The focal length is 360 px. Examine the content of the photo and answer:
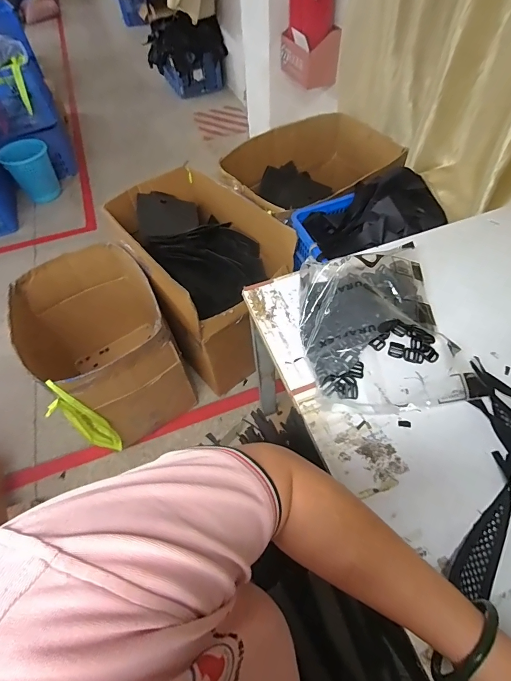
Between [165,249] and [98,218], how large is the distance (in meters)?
1.06

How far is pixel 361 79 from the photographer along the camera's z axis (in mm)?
1441

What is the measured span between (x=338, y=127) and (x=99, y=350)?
4.589 ft

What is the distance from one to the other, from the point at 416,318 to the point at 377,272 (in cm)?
14.0

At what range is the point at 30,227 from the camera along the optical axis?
6.629 feet

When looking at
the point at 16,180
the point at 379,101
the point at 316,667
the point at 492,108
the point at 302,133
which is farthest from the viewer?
the point at 16,180

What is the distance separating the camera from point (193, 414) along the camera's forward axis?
1.36 metres

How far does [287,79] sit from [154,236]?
3.594 feet

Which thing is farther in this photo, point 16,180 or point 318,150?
point 16,180

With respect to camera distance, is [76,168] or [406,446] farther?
[76,168]

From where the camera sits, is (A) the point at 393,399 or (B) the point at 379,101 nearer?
(A) the point at 393,399

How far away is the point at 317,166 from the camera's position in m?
1.61

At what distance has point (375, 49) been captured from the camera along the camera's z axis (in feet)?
4.28

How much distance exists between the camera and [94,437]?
43.65 inches

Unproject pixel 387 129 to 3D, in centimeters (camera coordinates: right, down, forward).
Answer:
(49.8, -79.6, 132.6)

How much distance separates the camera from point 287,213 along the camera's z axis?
113.1 centimetres

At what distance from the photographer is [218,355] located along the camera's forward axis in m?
1.36

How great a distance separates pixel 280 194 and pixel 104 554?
1.64 metres

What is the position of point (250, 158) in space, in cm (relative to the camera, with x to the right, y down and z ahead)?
(-2.1, -75.3, 146.2)

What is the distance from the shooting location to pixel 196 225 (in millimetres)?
1324

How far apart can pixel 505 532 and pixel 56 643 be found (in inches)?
21.25

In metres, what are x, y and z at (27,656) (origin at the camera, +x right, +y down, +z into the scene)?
(-0.084, 0.116, 0.134)

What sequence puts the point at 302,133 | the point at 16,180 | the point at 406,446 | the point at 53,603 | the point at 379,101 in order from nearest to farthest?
the point at 53,603 < the point at 406,446 < the point at 379,101 < the point at 302,133 < the point at 16,180
